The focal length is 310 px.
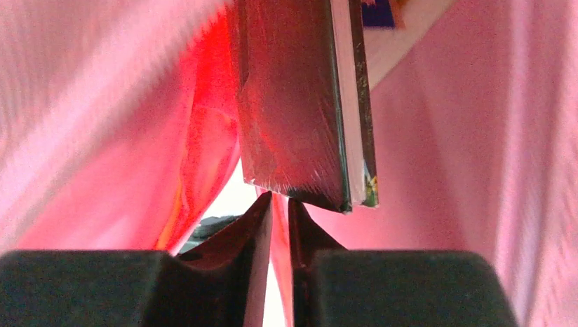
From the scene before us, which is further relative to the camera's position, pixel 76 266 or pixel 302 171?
pixel 302 171

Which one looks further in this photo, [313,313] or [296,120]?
[296,120]

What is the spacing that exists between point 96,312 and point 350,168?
0.07 m

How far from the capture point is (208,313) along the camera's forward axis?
0.161 ft

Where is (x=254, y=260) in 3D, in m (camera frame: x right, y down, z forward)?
(-0.009, 0.025, 0.079)

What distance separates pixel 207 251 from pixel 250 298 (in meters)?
0.02

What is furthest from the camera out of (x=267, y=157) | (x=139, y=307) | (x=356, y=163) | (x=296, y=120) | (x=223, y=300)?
(x=267, y=157)

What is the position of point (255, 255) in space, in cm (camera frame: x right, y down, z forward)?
(-0.9, 2.5, 8.2)

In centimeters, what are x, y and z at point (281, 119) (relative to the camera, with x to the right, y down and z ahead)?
(-0.3, -1.7, 11.5)

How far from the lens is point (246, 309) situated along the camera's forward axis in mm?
66

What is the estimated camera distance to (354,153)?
8.4 centimetres

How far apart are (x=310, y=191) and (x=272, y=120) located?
0.04m

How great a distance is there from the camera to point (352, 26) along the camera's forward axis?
0.274 ft

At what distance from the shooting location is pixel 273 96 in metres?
0.12

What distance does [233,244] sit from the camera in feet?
0.28

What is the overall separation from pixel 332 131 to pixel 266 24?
58mm

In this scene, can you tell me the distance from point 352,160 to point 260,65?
0.07 meters

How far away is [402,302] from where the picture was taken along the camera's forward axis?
30mm

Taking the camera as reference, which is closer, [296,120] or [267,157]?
[296,120]

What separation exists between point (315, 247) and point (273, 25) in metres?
0.08

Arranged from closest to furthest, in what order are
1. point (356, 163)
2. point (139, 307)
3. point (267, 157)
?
point (139, 307) < point (356, 163) < point (267, 157)

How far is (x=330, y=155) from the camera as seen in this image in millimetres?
89

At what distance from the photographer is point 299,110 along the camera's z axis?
0.333ft
